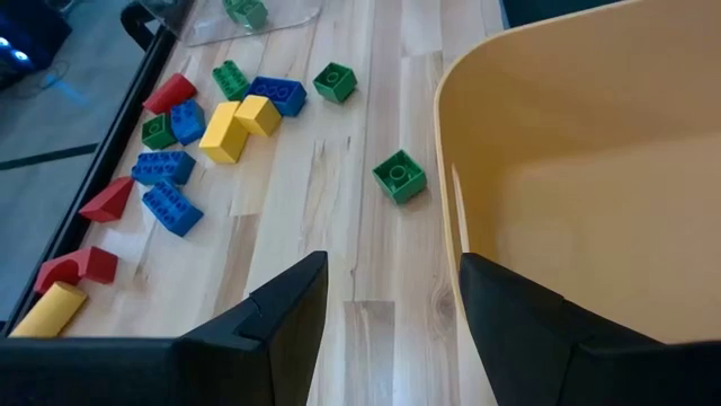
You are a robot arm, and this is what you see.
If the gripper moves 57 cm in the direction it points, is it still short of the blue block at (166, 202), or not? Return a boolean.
false
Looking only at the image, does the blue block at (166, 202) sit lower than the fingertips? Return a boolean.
False.
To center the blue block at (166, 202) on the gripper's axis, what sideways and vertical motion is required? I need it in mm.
The in-plane displacement from the gripper axis to the blue block at (166, 202) amounts to 208 mm to the left and 64 mm down.
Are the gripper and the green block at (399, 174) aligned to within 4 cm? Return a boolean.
true
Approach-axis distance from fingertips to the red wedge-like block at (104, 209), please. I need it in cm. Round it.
26 cm forward.
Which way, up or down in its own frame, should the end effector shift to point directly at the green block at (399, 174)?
For pointing at the green block at (399, 174), the required vertical shift in gripper coordinates is down.
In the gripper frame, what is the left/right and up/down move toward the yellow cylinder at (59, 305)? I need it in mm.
The sideways and vertical offset from the gripper's axis to the yellow cylinder at (59, 305) is 292 mm to the left and 144 mm down.
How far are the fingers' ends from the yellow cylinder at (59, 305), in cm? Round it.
37 cm, roughly.
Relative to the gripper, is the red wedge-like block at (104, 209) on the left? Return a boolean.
true
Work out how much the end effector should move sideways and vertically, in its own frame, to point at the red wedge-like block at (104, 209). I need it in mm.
You'd move 288 mm to the left and 79 mm down.
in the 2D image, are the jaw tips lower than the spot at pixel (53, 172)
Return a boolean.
True.
